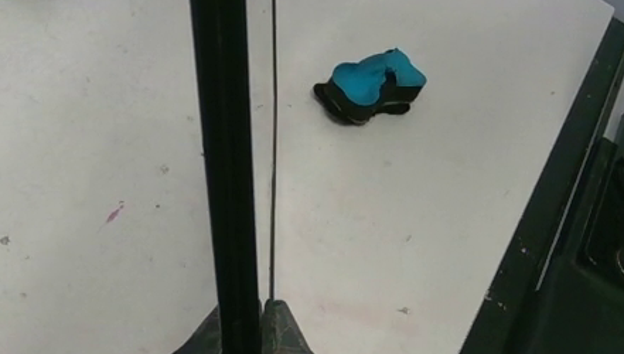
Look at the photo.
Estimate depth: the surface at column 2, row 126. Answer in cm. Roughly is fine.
around 33 cm

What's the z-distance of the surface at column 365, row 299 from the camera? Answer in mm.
around 336 mm

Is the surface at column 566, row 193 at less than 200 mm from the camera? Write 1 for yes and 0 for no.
0

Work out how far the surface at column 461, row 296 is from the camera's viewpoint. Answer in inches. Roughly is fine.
around 14 in

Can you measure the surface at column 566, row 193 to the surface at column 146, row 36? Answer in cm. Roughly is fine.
around 31 cm

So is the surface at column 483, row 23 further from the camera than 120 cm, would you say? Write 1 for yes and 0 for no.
0

